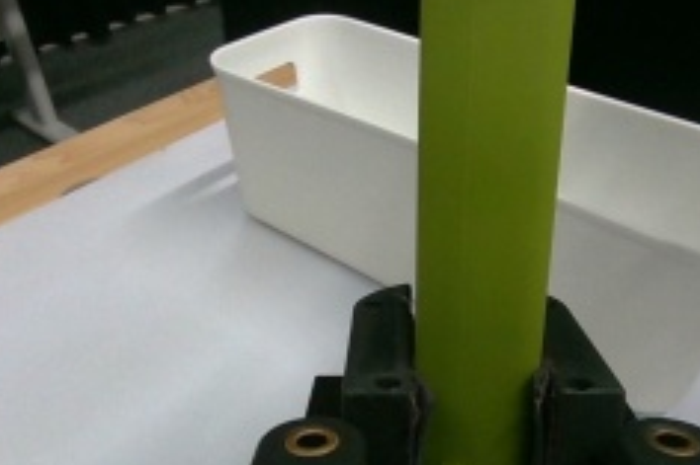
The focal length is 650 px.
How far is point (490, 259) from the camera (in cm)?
7.6
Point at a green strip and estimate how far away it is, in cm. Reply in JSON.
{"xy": [496, 7], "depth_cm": 6.7}
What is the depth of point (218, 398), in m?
0.29
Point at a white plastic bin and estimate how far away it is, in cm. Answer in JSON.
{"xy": [683, 196], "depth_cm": 30.0}
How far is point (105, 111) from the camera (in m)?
1.81
